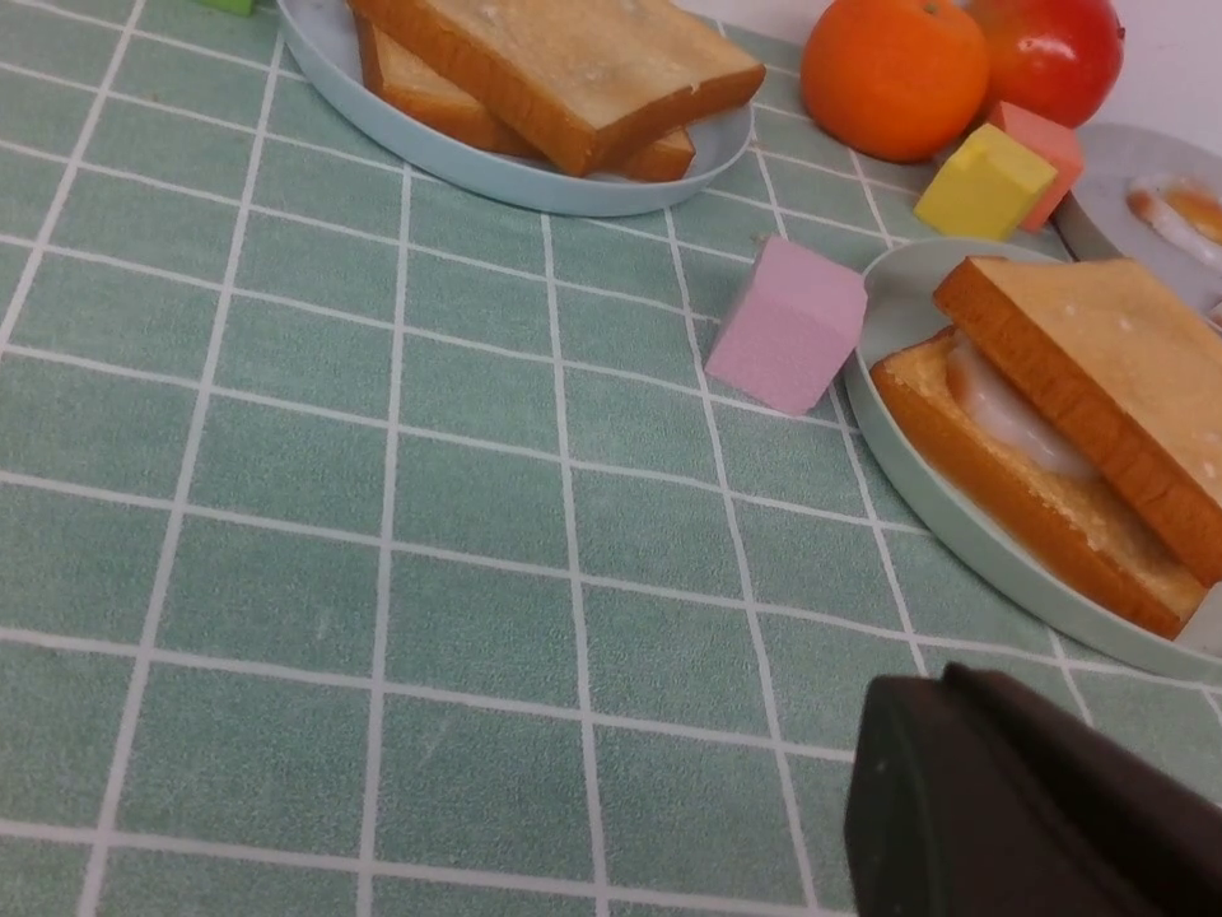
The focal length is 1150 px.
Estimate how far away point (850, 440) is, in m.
0.365
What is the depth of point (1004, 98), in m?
0.512
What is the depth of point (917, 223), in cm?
48.3
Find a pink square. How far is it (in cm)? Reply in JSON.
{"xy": [793, 326], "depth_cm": 34.7}
